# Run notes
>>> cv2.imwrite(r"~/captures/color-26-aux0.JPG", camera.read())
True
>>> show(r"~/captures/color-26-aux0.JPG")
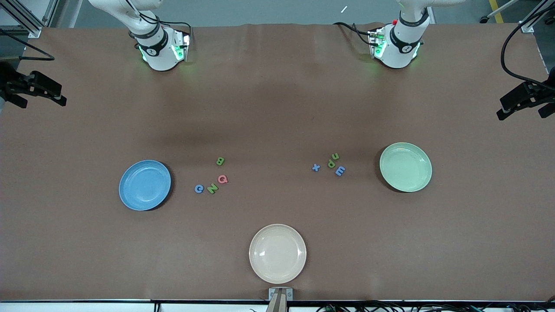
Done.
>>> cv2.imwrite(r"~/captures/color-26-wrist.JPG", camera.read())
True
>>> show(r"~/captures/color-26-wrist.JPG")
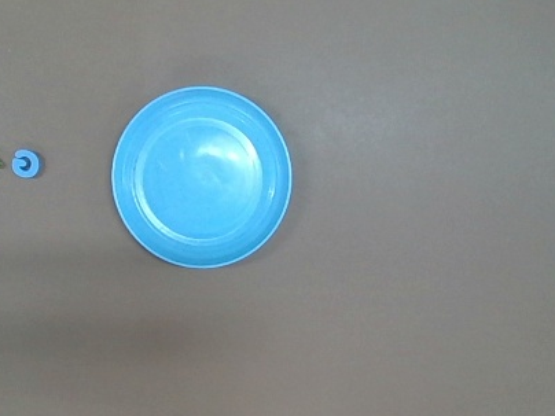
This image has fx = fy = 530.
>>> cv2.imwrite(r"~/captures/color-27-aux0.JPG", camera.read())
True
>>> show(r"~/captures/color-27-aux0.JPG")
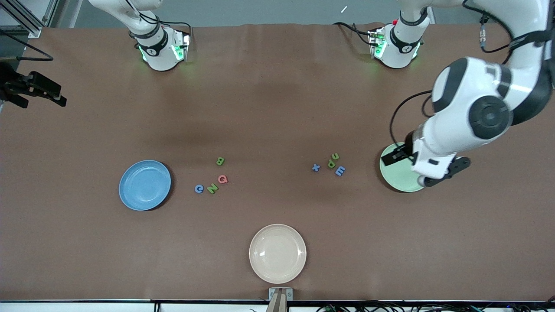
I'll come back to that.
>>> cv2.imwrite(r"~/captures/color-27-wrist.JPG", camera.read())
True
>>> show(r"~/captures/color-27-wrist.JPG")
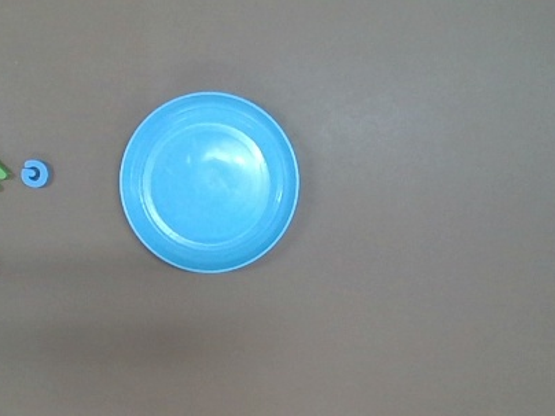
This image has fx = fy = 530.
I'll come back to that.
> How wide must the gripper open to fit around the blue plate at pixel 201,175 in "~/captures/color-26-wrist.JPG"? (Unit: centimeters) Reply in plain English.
About 20.0 cm, judging by the image.
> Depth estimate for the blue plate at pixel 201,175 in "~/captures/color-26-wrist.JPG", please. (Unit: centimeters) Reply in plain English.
Estimated at 60.3 cm.
